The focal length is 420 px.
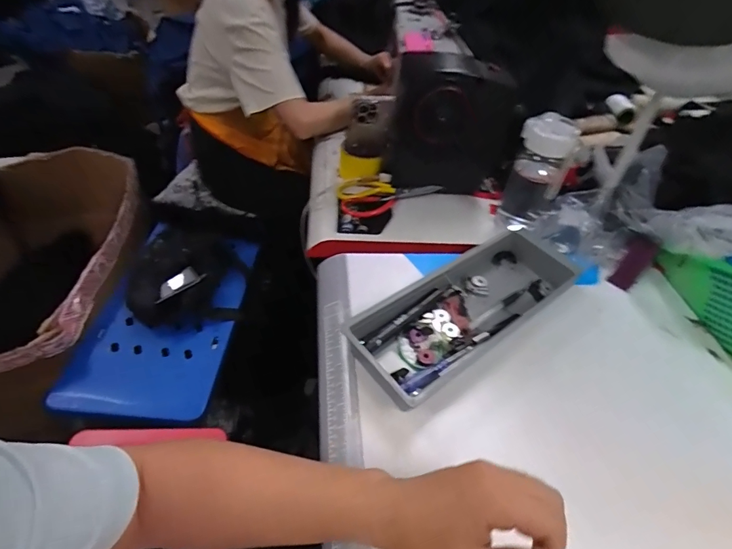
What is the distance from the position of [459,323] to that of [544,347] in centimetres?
10.6

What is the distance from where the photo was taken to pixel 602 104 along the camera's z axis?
104.8cm

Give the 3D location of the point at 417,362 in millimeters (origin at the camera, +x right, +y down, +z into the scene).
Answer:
(61, 104, 492)

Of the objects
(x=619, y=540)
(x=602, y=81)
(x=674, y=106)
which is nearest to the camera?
(x=619, y=540)

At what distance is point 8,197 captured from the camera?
3.818 feet

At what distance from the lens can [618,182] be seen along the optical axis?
64.9 centimetres

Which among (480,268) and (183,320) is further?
(183,320)

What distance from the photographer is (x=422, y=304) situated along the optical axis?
0.535m

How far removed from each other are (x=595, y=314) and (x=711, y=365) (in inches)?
5.69

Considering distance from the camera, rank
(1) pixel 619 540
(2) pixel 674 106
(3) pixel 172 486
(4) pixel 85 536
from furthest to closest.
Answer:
(2) pixel 674 106 → (1) pixel 619 540 → (3) pixel 172 486 → (4) pixel 85 536

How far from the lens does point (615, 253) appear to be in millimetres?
635

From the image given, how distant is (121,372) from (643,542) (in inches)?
32.80

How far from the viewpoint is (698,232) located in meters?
0.541

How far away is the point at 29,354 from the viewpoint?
0.727 metres

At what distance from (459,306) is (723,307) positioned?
347 mm

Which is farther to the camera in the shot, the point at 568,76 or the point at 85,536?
the point at 568,76

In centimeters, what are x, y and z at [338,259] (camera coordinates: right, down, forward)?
(-4.0, -2.3, 61.8)

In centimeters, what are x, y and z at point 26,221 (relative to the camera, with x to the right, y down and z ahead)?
(-97.9, -15.2, 120.2)

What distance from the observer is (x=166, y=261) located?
90.0 centimetres

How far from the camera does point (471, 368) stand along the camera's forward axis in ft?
1.594

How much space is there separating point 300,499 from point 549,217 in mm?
541

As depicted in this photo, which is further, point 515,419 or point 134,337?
point 134,337

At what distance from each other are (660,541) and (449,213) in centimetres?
50.8
